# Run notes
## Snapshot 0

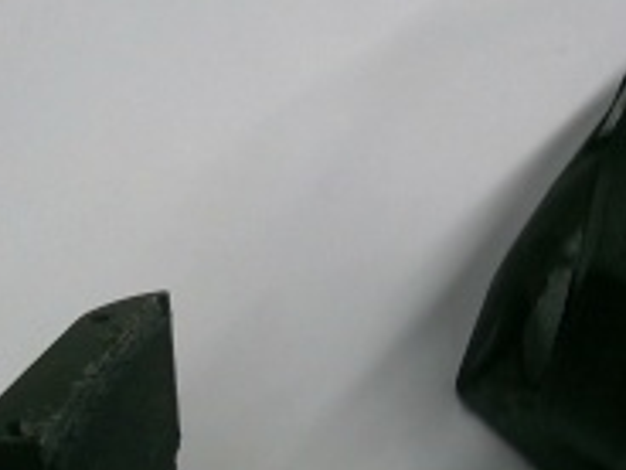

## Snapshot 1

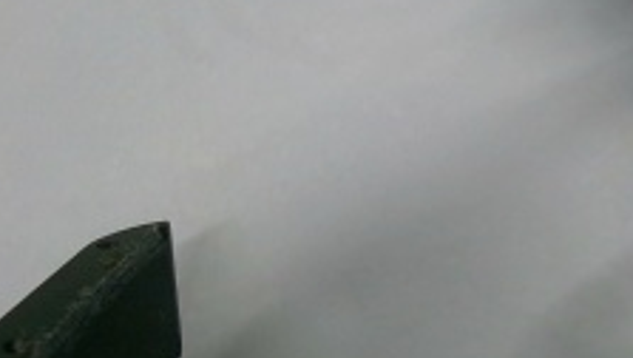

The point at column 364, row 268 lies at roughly 11.8 cm from the camera.
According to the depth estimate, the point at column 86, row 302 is 7.2 cm from the camera.
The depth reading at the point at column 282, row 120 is 13.6 cm.
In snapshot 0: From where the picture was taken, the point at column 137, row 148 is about 22.6 cm away.
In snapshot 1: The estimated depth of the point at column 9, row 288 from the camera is 12.2 cm.
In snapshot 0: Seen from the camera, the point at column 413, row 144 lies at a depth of 23.1 cm.
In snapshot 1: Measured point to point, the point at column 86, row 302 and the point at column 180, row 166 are 6.3 cm apart.
